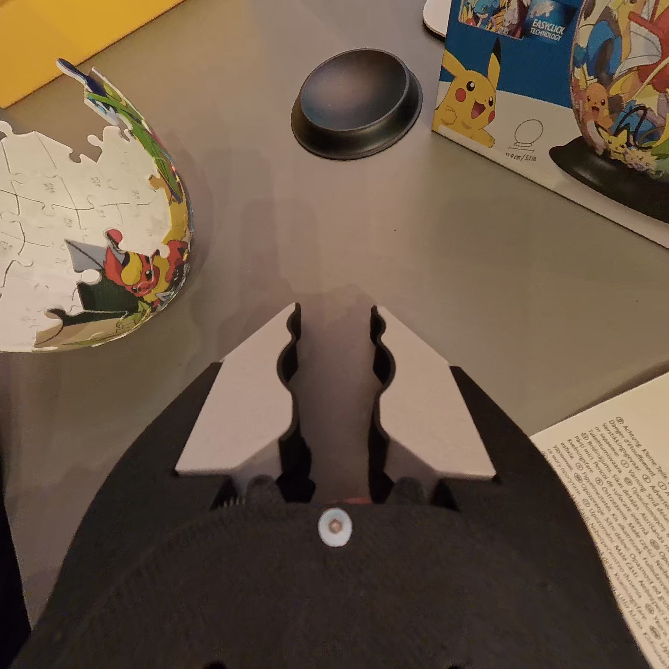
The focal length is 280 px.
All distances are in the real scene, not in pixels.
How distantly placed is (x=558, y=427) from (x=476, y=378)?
3.9 centimetres

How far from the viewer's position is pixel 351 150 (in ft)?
0.60

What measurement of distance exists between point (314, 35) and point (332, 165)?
0.442ft

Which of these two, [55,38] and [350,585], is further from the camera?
[55,38]

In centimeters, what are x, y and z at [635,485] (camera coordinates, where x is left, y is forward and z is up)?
(-12.4, 11.5, -6.2)

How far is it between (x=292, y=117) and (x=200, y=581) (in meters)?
0.25

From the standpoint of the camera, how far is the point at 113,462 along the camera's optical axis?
15.9 centimetres

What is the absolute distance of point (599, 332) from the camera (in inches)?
5.27

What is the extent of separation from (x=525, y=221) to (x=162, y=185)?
182mm

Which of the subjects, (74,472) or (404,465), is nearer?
(404,465)

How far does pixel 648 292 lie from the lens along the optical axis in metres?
0.14

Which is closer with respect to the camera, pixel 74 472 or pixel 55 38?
pixel 74 472

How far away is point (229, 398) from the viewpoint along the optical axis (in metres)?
0.08

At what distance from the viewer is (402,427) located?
0.237ft

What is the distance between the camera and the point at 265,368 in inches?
3.58

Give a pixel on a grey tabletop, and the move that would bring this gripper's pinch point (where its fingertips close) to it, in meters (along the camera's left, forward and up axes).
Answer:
[362,235], offset (-0.016, 0.019, 0.046)

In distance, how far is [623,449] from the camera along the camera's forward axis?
0.392 feet

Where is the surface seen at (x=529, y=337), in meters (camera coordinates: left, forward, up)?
(-0.096, 0.139, -0.001)
